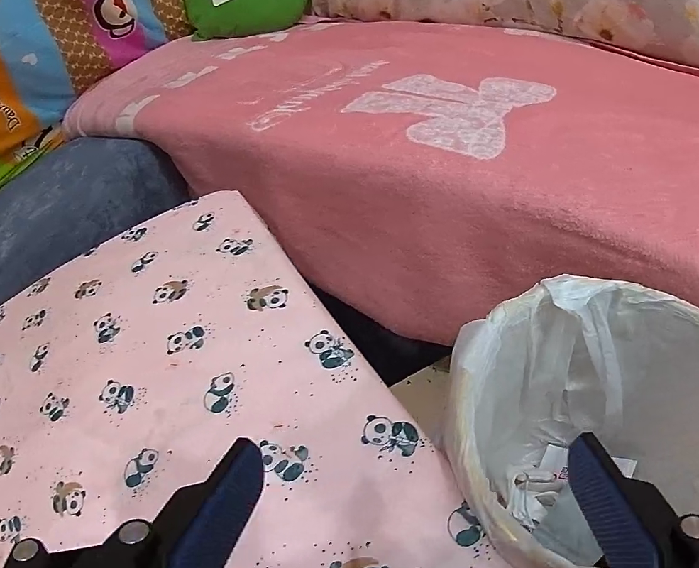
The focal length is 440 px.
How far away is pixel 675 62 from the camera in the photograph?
2.076 feet

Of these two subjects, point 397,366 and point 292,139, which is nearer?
point 292,139

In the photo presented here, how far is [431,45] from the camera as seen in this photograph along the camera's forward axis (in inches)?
28.97

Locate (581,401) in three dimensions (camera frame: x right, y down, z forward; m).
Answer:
(0.224, 0.113, 0.371)

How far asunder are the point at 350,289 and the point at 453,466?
35.2cm

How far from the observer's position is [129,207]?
70.3 cm

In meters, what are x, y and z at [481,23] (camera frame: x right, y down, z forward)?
(0.283, -0.625, 0.868)

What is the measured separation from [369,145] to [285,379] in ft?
0.870

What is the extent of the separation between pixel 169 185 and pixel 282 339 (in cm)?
57.4

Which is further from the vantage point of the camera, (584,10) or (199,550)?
(584,10)

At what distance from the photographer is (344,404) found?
0.895 feet

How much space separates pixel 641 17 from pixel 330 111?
693mm

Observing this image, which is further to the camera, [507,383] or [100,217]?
[100,217]

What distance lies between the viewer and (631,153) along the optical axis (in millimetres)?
396

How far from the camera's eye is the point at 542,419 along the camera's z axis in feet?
1.340

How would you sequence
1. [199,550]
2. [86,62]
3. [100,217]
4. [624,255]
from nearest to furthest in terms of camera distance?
1. [199,550]
2. [624,255]
3. [100,217]
4. [86,62]

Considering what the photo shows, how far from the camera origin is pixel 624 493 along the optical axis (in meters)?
0.072

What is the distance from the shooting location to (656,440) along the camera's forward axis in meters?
0.330

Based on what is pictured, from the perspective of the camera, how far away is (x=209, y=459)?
25.5 cm

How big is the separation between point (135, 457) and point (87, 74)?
1.001 m

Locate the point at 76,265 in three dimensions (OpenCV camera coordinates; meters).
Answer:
(-0.321, -0.028, 0.439)

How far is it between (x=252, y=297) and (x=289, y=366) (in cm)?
8.1

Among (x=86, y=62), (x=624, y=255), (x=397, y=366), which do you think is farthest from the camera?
(x=86, y=62)
